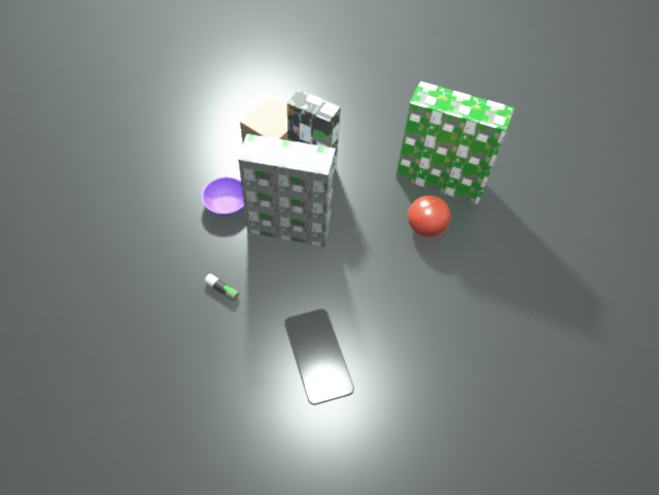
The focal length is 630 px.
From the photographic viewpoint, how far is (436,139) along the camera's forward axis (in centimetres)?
115.0

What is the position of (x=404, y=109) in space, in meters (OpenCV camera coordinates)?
(0.162, -0.299, 1.381)

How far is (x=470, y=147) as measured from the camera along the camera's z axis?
113.5cm

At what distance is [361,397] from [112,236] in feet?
1.824

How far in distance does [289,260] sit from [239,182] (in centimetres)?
19.4

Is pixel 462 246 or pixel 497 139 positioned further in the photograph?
pixel 462 246

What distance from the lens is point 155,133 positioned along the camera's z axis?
132.1cm

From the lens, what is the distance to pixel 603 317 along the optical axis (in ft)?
3.677

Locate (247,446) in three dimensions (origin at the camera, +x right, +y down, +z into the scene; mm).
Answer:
(-128, 309, 972)

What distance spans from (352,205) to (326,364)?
0.339 m

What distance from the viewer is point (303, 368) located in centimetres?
103.6

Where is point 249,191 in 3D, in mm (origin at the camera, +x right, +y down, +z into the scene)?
(-138, -97, 1079)

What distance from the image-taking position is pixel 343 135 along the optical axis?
4.377 ft

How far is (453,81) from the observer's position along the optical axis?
143.3 cm

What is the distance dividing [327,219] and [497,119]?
337 mm

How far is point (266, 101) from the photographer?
1.287 meters

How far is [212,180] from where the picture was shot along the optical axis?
3.996 ft

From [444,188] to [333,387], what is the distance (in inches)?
18.23

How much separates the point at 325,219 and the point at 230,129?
1.212ft
